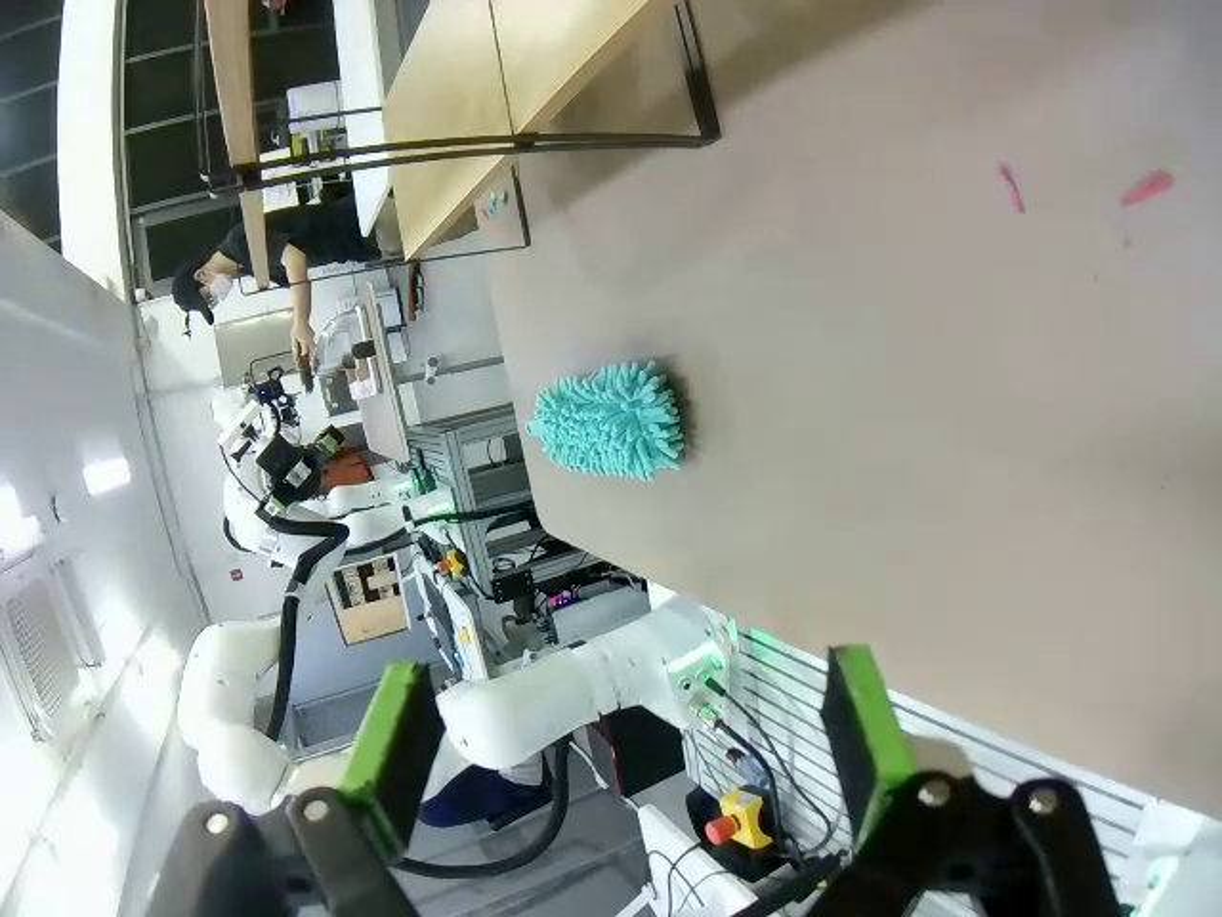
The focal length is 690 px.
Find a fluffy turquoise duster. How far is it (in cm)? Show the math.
Position in the image: (608, 421)
Edge pixels: (605, 367), (605, 474)
Size in the image = 474 - 367 = 107 px
Actual size ≈ 11.1 cm
Depth = focal length * actual size / size in the image = 690 * 11.1 / 107 = 71.6 cm
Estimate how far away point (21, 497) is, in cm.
238.2
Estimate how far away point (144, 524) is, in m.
4.344
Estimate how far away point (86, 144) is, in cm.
401.3
